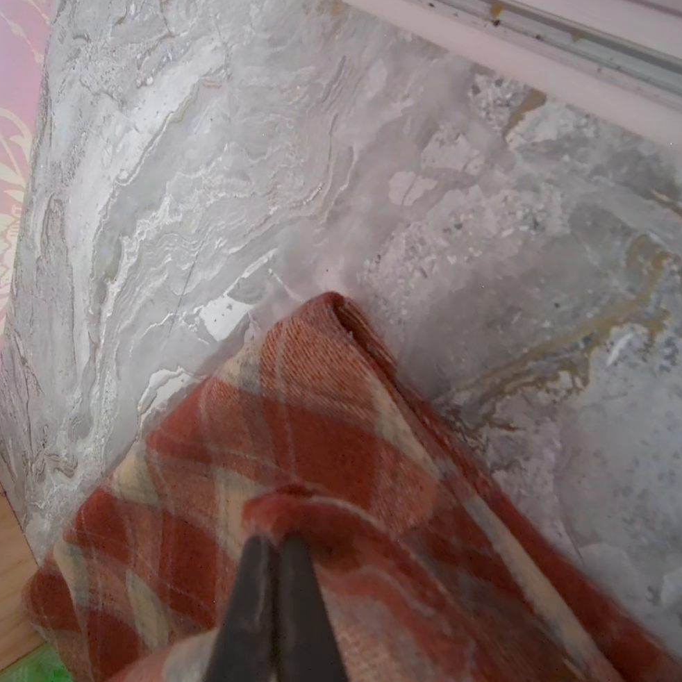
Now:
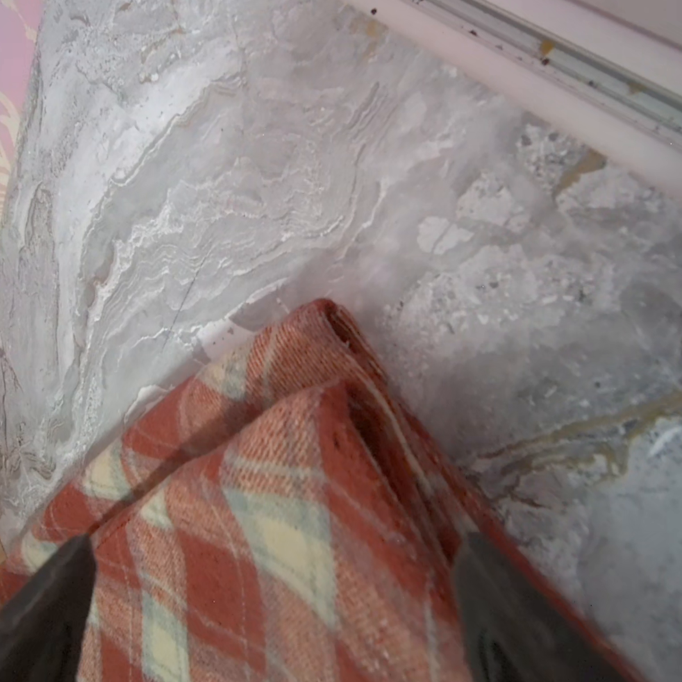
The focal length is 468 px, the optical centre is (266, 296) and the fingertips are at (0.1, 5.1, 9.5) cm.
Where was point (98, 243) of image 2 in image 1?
[106, 242]
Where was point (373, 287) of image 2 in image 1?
[353, 245]
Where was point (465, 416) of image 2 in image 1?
[443, 353]
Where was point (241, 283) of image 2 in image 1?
[236, 260]
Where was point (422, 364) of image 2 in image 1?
[401, 311]
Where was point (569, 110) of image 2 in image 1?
[515, 59]
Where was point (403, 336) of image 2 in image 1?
[383, 286]
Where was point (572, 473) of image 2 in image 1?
[541, 393]
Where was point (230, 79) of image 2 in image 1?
[216, 72]
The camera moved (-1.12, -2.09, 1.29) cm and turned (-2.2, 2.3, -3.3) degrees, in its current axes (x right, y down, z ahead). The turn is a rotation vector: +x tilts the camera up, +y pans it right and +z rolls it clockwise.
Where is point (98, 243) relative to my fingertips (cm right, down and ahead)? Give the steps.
Same point in image 1: (106, 242)
Lens distortion: small
Corrected for the turn = (106, 242) rotated by (2.2, -2.3, 3.3) degrees = (88, 213)
Parallax in y = 213 - 243 = -30 px
Pixels from centre = 213 - 296 = -83 px
Depth = (focal length * move down - pixels from centre * move ahead) / parallax = (468 * (-2.09) - (-83) * 1.29) / (-30) = (-978.12 - (-107.07)) / (-30) = -871.05 / (-30) = 29.0 cm
Right of the camera ≈ -10.4 cm
Down from the camera ≈ -3.1 cm
From the fingertips = (right, down, depth) - fingertips = (-10.4, -3.1, 29.0) - (0.1, 5.1, 9.5) = (-10.5, -8.2, 19.5) cm
Between the fingers? no
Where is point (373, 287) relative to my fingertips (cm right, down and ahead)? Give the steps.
Same point in image 1: (353, 245)
Lens distortion: small
Corrected for the turn = (353, 245) rotated by (2.2, -2.3, 3.3) degrees = (337, 232)
Parallax in y = 232 - 287 = -55 px
Pixels from centre = 232 - 296 = -64 px
Depth = (focal length * move down - pixels from centre * move ahead) / parallax = (468 * (-2.09) - (-64) * 1.29) / (-55) = (-978.12 - (-82.56)) / (-55) = -895.56 / (-55) = 16.3 cm
Right of the camera = (x - centre x) * depth / focal length = (373 - 266) * 16.3 / 468 = 3.7 cm
Down from the camera = (y - centre y) * depth / focal length = (287 - 296) * 16.3 / 468 = -0.3 cm
From the fingertips = (right, down, depth) - fingertips = (3.7, -0.3, 16.3) - (0.1, 5.1, 9.5) = (3.6, -5.4, 6.8) cm
Between the fingers? no
